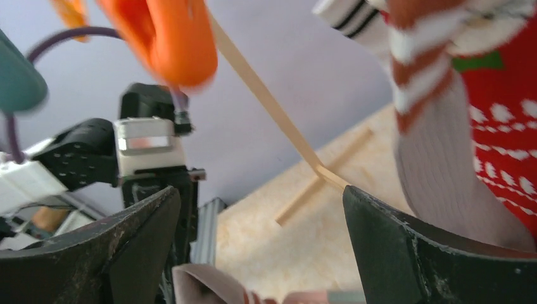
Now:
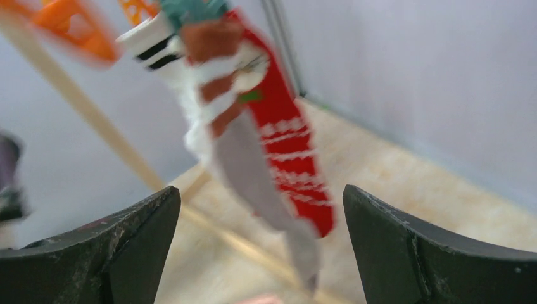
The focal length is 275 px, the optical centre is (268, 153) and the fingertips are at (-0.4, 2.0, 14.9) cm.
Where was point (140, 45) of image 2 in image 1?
[336, 13]
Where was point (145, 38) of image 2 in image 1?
[342, 3]
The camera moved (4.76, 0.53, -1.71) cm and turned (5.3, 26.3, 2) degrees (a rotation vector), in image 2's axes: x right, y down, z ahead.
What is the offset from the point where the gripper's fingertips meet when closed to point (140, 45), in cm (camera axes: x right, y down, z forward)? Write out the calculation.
In image 1: (336, 13)
Lens distortion: small
Without the rotation = (336, 13) rotated by (-5.3, -26.3, -2) degrees = (203, 44)
Parallax in x = 203 - 140 = 63 px
Pixels from centre = 203 - 268 = -65 px
Depth = (focal length · move right - pixels from centre · move ahead) / parallax = (275 · 4.76 - (-65) · (-1.71)) / 63 = (1309 - 111.15) / 63 = 1197.85 / 63 = 19.0 cm
Right of the camera = (x - centre x) · depth / focal length = (140 - 268) · 19.0 / 275 = -8.8 cm
Down from the camera = (y - centre y) · depth / focal length = (45 - 153) · 19.0 / 275 = -7.5 cm
From the fingertips = (right, down, depth) - fingertips = (-8.8, -7.5, 19.0) - (-0.4, 2.0, 14.9) = (-8.4, -9.5, 4.1) cm
Between the fingers? no
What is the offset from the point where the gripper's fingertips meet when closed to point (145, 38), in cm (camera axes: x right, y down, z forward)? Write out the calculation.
In image 1: (342, 3)
Lens distortion: small
Without the rotation = (342, 3) rotated by (-5.3, -26.3, -2) degrees = (208, 36)
Parallax in x = 208 - 145 = 63 px
Pixels from centre = 208 - 268 = -60 px
Depth = (focal length · move right - pixels from centre · move ahead) / parallax = (275 · 4.76 - (-60) · (-1.71)) / 63 = (1309 - 102.6) / 63 = 1206.4 / 63 = 19.1 cm
Right of the camera ≈ -8.7 cm
Down from the camera ≈ -8.2 cm
From the fingertips = (right, down, depth) - fingertips = (-8.7, -8.2, 19.1) - (-0.4, 2.0, 14.9) = (-8.3, -10.2, 4.2) cm
Between the fingers? no
